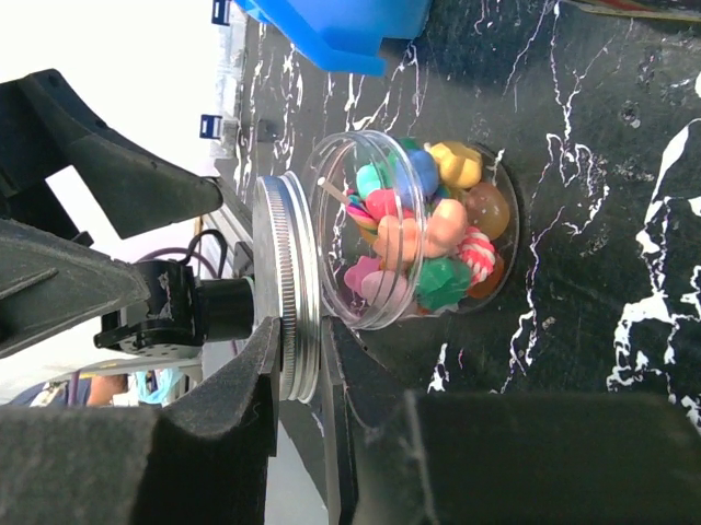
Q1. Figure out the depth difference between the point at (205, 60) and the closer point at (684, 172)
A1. 36.9 cm.

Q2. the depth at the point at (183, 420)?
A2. 7.0 cm.

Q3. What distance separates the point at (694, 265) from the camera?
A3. 14.2 cm.

